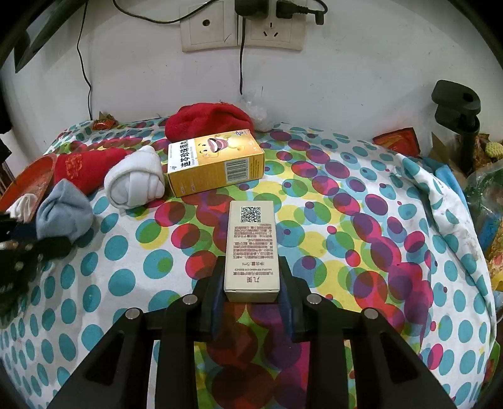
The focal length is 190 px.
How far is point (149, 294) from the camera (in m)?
0.111
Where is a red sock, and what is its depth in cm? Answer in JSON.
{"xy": [86, 169], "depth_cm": 15.5}
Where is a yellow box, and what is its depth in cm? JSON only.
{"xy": [201, 164], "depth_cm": 15.1}
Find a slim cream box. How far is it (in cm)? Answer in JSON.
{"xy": [252, 269], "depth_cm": 9.8}
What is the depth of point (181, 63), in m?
0.211
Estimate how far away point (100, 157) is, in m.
0.167
